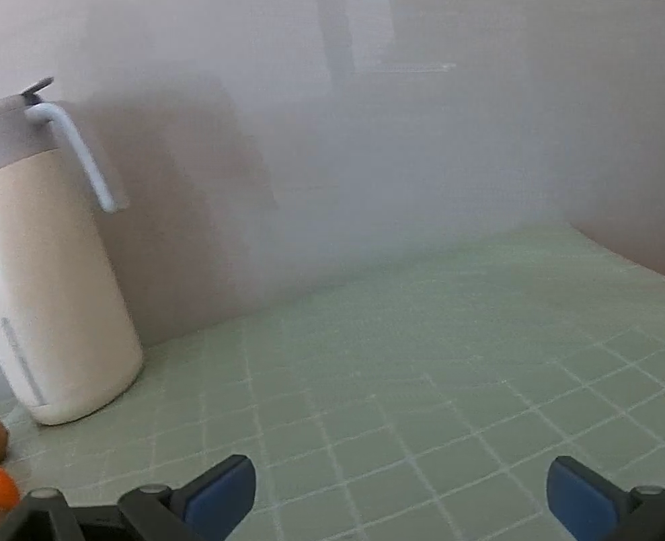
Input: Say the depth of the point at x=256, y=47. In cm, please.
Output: Approximately 44.0 centimeters
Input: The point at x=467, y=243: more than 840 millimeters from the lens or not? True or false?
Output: False
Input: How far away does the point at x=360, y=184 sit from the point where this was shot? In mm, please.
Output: Approximately 489 millimeters
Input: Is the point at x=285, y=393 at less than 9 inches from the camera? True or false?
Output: False
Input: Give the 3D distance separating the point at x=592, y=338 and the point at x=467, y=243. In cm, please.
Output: Approximately 24.1 centimeters
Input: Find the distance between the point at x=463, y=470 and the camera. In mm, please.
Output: Approximately 217 millimeters
